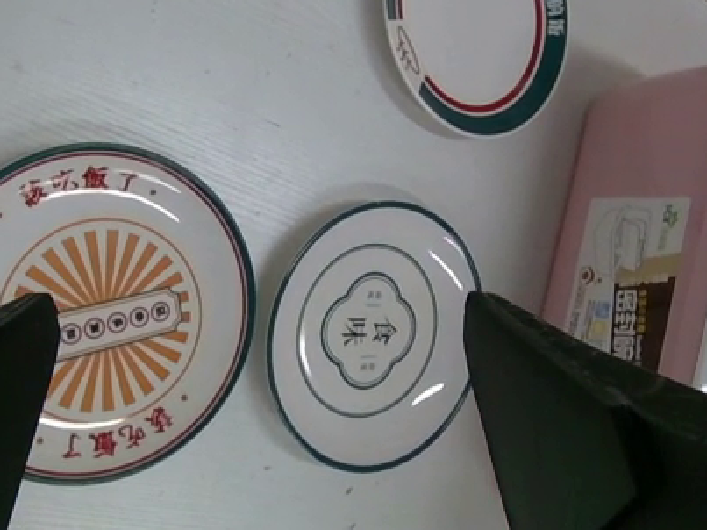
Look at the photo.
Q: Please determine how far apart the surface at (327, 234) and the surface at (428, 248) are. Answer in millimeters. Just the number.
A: 89
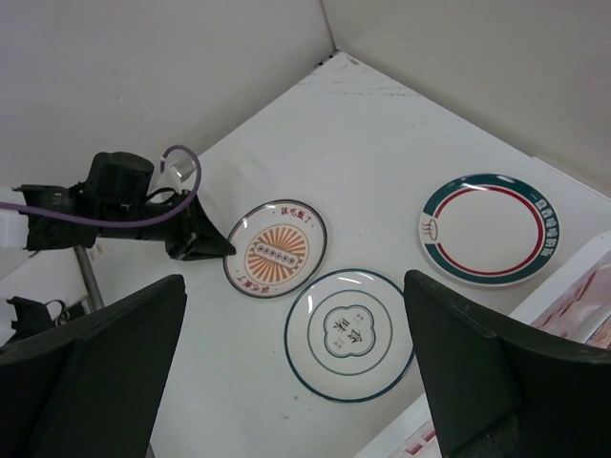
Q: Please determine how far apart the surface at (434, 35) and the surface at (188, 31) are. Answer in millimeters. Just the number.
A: 438
